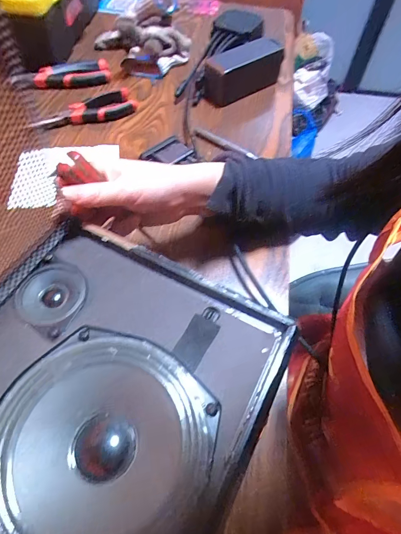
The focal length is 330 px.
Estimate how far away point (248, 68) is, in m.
0.494
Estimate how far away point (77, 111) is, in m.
0.496
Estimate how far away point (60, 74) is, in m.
0.538
